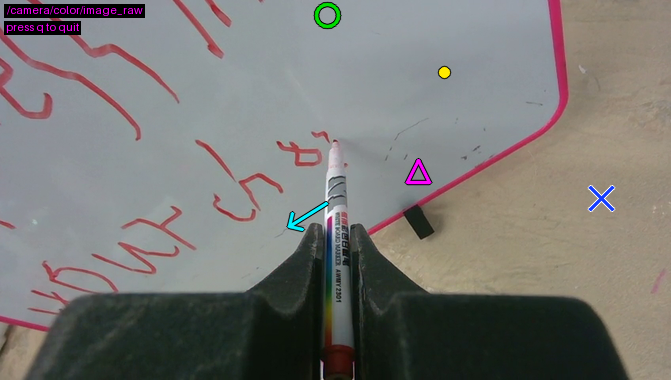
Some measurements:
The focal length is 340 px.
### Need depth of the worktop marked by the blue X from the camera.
about 0.238 m

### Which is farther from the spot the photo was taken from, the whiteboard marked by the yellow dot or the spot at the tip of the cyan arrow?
the spot at the tip of the cyan arrow

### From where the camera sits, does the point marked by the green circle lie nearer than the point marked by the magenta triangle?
yep

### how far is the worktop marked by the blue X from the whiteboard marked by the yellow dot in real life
about 0.154 m

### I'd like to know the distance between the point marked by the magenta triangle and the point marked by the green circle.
about 0.120 m

